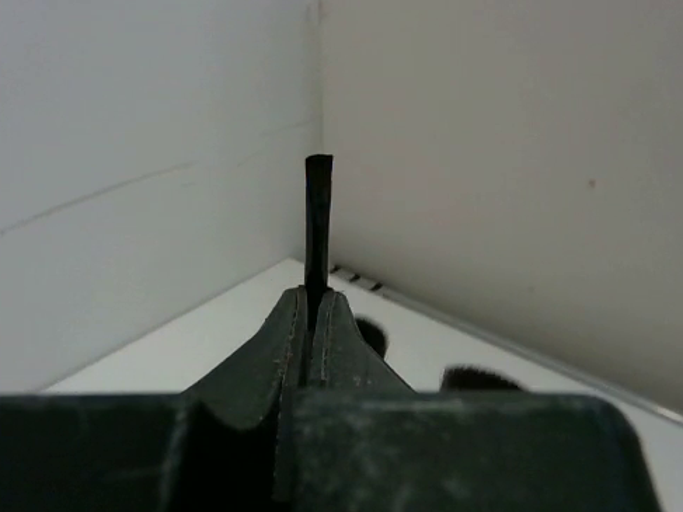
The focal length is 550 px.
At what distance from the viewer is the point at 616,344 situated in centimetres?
48.7

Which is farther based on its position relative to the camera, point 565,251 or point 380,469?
point 565,251

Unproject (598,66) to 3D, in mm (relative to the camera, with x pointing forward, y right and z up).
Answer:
(411, 196, 145)

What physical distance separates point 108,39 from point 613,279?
17.57 inches

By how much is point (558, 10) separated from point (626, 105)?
0.09m

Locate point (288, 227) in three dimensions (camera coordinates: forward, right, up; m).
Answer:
(0.610, -0.059, 0.032)

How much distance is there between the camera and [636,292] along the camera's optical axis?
458 millimetres

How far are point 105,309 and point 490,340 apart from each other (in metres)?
0.35

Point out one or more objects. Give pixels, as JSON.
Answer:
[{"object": "thin black stick", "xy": [317, 213]}]

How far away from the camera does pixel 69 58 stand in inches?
14.91

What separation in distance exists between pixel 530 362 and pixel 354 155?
27.3 cm

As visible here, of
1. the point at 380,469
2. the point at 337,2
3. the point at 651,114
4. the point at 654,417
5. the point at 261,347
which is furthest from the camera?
the point at 337,2

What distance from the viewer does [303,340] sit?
0.12m

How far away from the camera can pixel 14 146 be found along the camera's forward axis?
0.37 m

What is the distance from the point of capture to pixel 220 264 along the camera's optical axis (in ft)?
1.79

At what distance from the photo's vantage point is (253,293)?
562 mm

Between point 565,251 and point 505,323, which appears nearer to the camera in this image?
point 565,251

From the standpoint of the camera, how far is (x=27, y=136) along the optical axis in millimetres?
372
